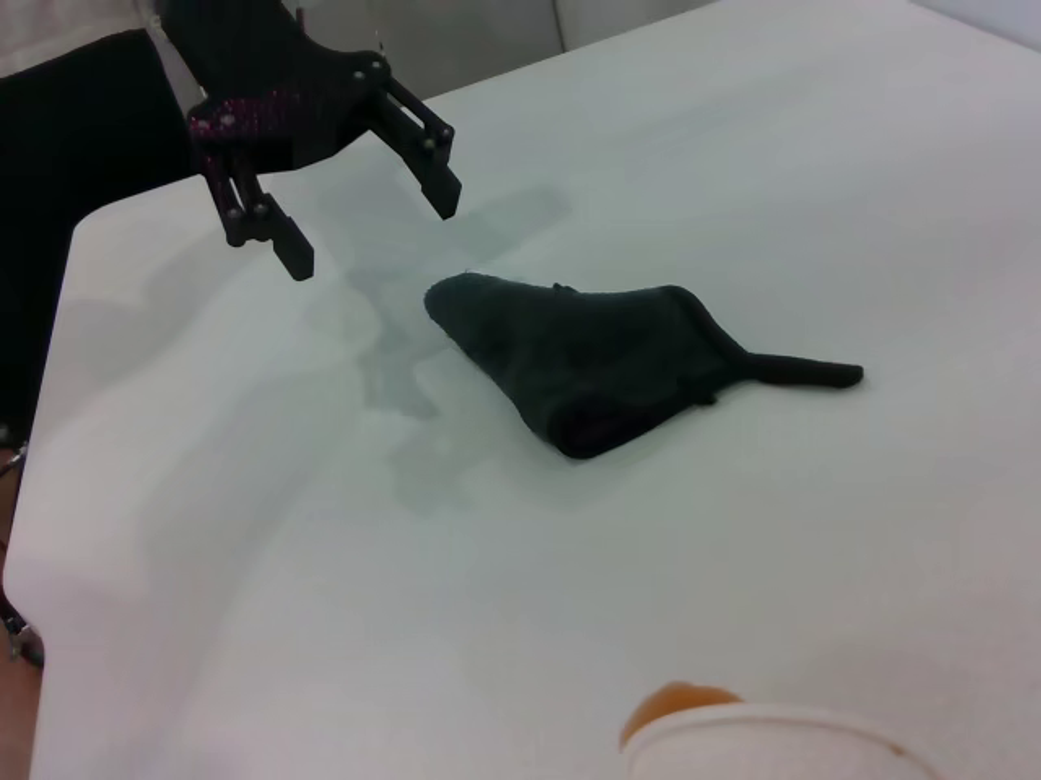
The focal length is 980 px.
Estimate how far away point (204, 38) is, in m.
0.39
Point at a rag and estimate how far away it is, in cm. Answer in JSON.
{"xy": [610, 359], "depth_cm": 39.5}
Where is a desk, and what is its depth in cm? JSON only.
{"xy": [911, 195], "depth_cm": 48.1}
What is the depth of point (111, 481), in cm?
44.0
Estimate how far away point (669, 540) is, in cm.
34.5
